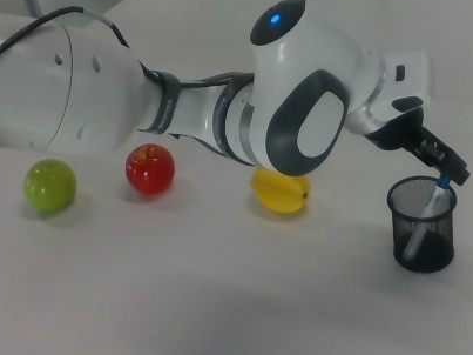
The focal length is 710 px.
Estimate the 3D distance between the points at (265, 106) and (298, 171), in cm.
7.6
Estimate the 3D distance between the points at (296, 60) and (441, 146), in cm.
26.3
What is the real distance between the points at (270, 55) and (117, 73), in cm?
18.3
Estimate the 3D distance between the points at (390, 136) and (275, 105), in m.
0.180
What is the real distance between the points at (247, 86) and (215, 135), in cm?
6.6
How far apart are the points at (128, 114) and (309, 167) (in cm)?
21.7
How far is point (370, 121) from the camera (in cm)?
79.7
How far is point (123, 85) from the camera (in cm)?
58.5
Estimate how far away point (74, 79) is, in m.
0.562
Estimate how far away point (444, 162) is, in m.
0.839
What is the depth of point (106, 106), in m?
0.575
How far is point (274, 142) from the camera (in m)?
0.709
